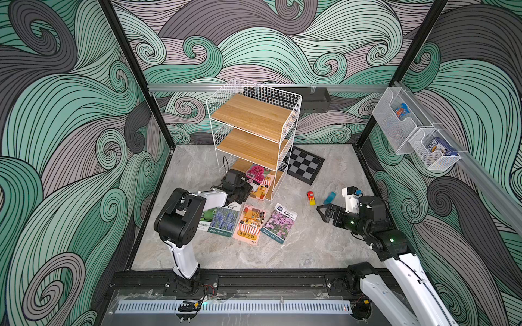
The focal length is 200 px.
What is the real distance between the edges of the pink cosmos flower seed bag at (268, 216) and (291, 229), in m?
0.118
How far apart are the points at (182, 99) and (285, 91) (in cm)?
58.2
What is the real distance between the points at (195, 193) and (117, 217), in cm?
46.3
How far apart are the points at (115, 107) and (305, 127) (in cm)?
94.6
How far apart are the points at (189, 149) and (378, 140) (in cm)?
110.2
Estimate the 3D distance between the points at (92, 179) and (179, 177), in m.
0.433
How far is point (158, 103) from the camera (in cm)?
105.5
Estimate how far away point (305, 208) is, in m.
0.963
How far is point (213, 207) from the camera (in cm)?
64.4
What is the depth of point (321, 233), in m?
0.879
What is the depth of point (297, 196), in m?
1.006
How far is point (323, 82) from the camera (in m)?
0.974
